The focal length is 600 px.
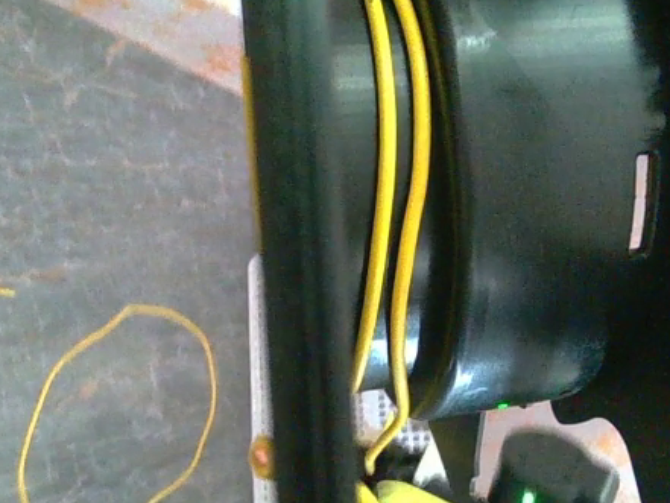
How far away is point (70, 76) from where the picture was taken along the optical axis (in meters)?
0.56

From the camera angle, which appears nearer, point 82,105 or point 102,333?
point 102,333

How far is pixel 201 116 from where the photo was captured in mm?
663

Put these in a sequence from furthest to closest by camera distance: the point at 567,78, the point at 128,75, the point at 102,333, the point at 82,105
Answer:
the point at 128,75 → the point at 82,105 → the point at 102,333 → the point at 567,78

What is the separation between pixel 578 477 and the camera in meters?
0.34

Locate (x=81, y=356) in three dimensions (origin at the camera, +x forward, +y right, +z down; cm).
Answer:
(50.1, -21.2, 8.8)

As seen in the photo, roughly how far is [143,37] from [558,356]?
2.001ft

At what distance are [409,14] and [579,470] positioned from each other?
1.077 feet

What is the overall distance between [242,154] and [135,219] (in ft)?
0.55

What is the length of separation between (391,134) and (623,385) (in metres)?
0.06

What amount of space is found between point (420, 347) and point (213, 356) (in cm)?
52.1

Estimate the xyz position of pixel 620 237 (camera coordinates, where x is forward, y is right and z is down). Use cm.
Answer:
(9.6, 4.7, -0.2)

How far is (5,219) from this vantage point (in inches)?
19.05

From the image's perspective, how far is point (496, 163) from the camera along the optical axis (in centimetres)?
9.2

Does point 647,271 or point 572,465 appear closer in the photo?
point 647,271

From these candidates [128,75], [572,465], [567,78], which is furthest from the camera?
[128,75]

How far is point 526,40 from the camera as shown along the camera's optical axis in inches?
3.64

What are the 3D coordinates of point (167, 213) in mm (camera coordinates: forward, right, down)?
(600, -164, -37)

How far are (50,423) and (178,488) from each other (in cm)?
13.2

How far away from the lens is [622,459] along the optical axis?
0.77 metres

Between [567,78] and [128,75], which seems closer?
[567,78]

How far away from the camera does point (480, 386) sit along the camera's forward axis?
105 mm

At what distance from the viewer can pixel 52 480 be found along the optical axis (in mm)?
459
